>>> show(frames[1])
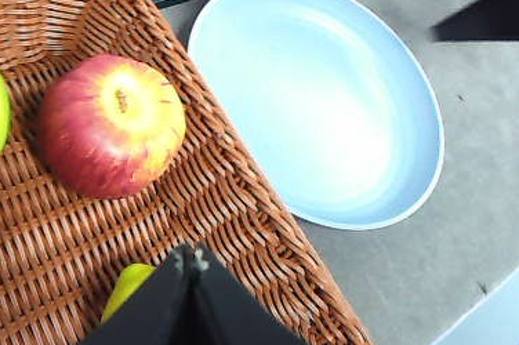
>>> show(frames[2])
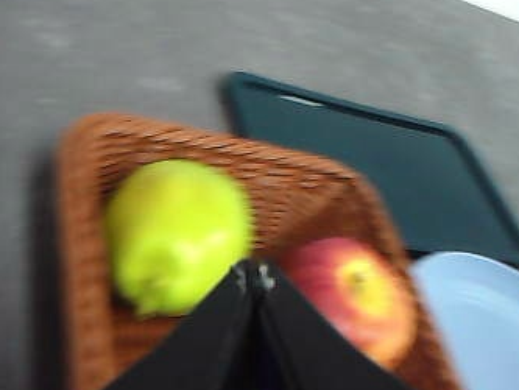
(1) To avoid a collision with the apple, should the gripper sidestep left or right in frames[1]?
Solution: right
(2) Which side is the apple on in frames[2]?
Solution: right
